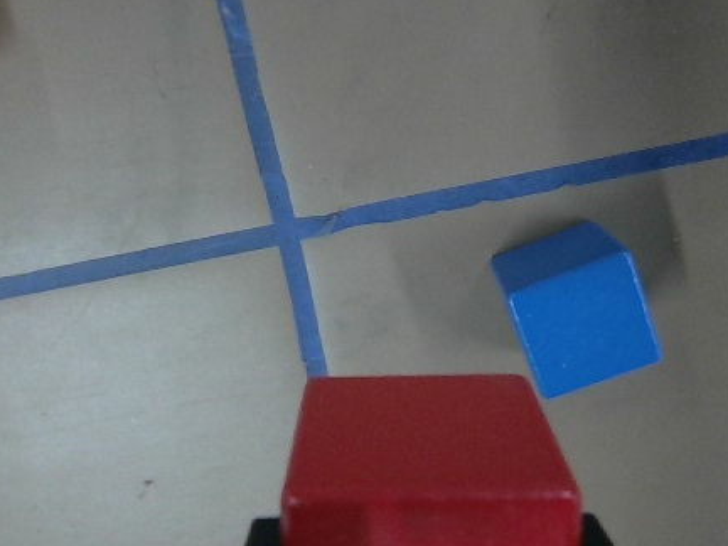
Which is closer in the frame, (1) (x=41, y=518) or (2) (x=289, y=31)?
(2) (x=289, y=31)

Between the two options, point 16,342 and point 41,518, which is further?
point 41,518

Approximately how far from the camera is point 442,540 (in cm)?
13.2

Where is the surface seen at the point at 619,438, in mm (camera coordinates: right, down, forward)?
(121, 79, 371)

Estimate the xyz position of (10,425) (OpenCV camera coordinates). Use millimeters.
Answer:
(-168, 72, 372)

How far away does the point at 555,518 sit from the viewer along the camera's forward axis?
0.427 ft

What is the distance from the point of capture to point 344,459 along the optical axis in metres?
0.141

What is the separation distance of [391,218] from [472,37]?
0.267 ft

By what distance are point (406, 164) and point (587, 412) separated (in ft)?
0.475

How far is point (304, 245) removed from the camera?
34.4cm

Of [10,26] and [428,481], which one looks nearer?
[428,481]

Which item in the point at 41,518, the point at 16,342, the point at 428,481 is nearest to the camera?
the point at 428,481

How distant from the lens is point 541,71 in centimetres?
32.2

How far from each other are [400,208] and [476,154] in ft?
0.129

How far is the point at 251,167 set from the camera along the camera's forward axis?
335mm

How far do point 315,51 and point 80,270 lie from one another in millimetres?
142

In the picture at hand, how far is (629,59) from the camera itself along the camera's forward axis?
1.051 ft

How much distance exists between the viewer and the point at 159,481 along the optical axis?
0.380m

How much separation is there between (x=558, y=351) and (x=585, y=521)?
159 mm

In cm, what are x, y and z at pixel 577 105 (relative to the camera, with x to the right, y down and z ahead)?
(8.8, -7.0, 32.6)

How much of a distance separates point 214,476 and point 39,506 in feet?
0.292

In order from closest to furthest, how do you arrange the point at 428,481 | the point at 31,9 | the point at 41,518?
the point at 428,481 < the point at 31,9 < the point at 41,518

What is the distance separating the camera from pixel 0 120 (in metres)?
0.330
